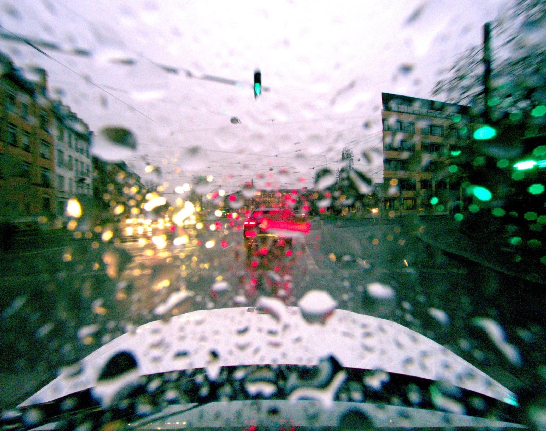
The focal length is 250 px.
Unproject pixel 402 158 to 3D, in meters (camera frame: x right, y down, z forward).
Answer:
(23.40, -10.13, 46.48)

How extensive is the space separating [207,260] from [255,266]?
1849mm

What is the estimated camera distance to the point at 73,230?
23625 millimetres

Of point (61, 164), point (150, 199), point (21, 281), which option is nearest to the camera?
point (21, 281)

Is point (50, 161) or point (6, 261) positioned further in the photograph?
point (50, 161)

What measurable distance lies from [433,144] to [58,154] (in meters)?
44.6

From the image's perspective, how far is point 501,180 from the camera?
9792mm

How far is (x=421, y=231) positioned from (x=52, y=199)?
41222mm

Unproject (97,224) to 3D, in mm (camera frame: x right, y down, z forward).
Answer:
(-24427, 1207, 34307)

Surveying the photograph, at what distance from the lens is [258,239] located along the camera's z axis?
8.92 meters

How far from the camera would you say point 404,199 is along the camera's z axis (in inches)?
1740

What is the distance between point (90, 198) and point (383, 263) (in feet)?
178

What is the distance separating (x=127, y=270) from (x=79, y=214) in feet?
148

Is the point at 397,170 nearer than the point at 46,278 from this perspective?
No

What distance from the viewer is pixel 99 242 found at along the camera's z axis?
1291 cm

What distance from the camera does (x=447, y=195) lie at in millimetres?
50430

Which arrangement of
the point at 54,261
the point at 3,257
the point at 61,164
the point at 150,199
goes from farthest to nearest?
the point at 150,199 > the point at 61,164 > the point at 3,257 > the point at 54,261

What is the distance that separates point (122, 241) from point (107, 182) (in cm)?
2390

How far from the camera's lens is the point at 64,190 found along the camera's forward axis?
35.6 metres

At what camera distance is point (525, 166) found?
21.4 ft

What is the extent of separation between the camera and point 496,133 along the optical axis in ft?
33.2

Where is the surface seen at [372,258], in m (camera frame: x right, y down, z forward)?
(2.99, 1.30, 7.80)

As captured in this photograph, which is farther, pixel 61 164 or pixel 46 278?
pixel 61 164
